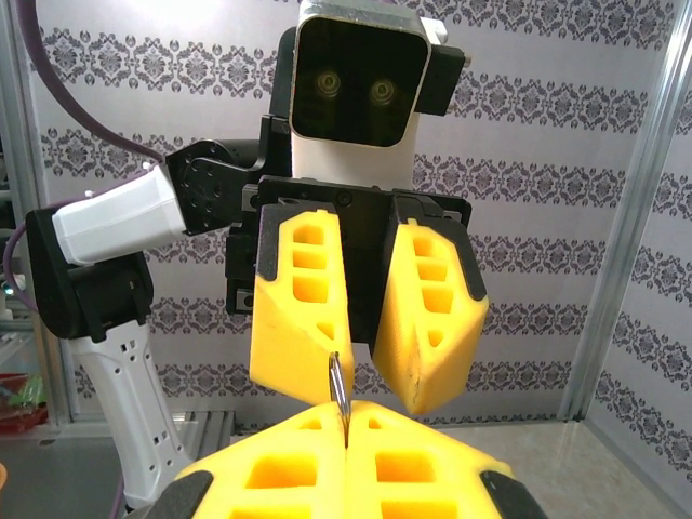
is the spot at pixel 616,135 closer than 0.5 m to the camera
no

Taking the spot at pixel 282,484 as the reference, how far behind it is the spot at pixel 535,191 in depth?
0.689 m

Give me the range from the camera to the spot at pixel 294,298.
0.116 m

